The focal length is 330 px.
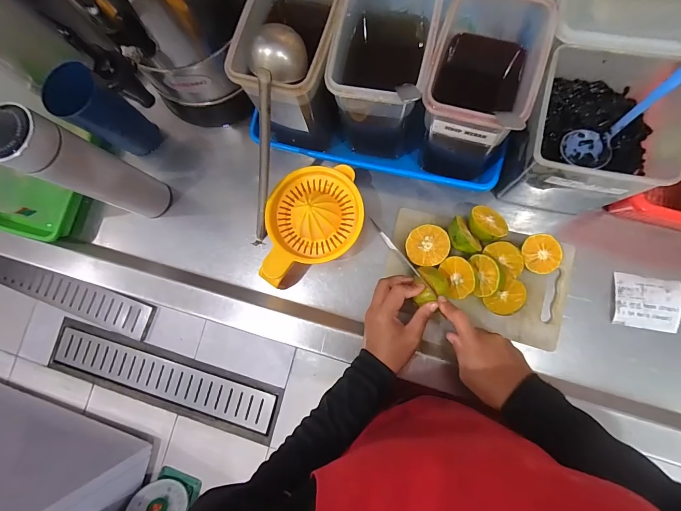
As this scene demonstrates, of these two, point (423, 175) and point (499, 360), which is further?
point (423, 175)

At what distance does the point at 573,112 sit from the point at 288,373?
115.1cm

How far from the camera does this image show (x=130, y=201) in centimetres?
47.9

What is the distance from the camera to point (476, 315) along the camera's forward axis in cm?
45.6

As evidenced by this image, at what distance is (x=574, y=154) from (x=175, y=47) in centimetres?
52.1

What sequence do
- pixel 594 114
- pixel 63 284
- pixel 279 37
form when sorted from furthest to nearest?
pixel 63 284
pixel 594 114
pixel 279 37

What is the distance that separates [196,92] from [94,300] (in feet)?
3.668

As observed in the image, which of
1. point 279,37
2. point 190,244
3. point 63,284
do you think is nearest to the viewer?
point 279,37

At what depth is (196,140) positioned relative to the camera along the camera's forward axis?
1.793ft

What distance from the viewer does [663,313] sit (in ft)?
1.381

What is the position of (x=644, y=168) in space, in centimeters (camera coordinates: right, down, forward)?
(33.4, -9.5, 36.2)

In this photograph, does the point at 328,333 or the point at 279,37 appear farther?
the point at 328,333

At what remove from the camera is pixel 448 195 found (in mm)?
489

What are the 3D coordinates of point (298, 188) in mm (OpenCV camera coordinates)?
(-60, -96, 475)

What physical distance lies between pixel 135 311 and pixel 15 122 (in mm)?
1128

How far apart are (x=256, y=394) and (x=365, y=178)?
106.5cm

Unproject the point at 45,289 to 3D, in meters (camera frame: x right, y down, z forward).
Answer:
(-1.110, 0.128, 1.239)

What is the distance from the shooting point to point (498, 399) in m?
0.349

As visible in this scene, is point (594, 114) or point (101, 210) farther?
point (101, 210)

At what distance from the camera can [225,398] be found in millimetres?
1274

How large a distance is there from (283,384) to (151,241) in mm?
880

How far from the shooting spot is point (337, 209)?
45.8 cm

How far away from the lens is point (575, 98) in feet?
1.277
